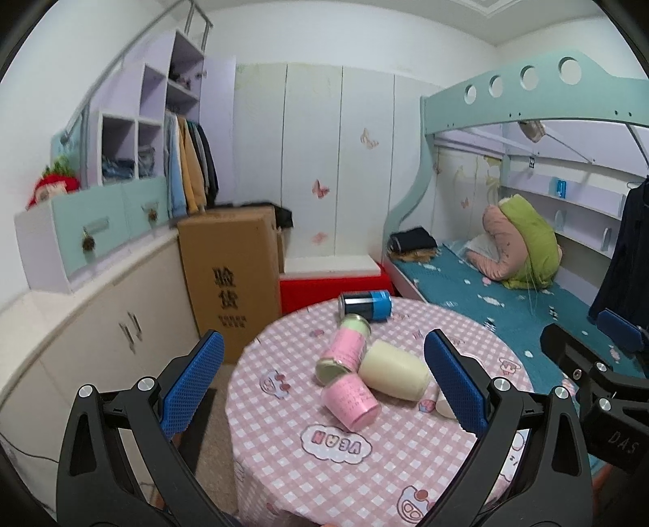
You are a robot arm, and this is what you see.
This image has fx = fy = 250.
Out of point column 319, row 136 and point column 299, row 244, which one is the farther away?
point column 299, row 244
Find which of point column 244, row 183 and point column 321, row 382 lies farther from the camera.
point column 244, row 183
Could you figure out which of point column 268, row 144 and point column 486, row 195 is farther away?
point column 486, row 195
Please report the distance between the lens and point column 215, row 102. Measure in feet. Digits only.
4.3
